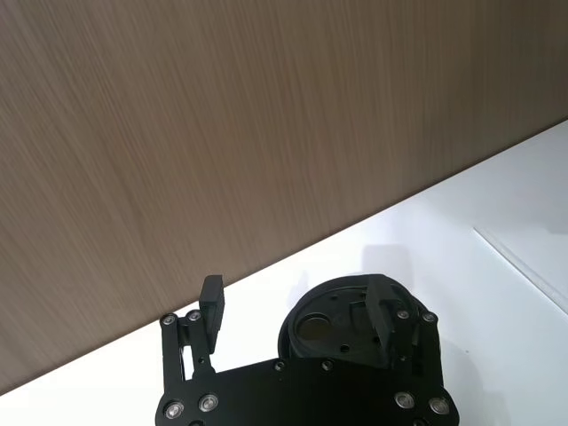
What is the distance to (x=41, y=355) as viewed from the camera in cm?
36.4

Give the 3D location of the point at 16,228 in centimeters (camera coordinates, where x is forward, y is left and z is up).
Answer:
(31.5, 24.3, -1.2)

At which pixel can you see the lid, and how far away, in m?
(323, 325), 0.197 m

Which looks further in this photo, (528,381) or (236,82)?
(236,82)

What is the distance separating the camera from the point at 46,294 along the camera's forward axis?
1.134 ft

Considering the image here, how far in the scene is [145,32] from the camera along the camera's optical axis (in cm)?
30.5

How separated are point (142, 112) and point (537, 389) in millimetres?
387

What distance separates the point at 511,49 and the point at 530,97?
0.102 metres

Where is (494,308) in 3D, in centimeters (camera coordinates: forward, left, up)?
(30.5, -18.7, -8.3)

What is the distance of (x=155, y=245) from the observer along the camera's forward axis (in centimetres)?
37.7

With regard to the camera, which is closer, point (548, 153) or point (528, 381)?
point (528, 381)

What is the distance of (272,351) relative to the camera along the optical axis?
12.78 inches

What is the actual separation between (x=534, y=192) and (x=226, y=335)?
1.401 feet

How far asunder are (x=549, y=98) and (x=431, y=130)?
263 millimetres

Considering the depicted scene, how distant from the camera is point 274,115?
0.384 meters

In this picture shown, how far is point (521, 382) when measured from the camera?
0.806 feet

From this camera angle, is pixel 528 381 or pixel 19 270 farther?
pixel 19 270

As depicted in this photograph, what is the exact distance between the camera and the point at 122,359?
1.198ft
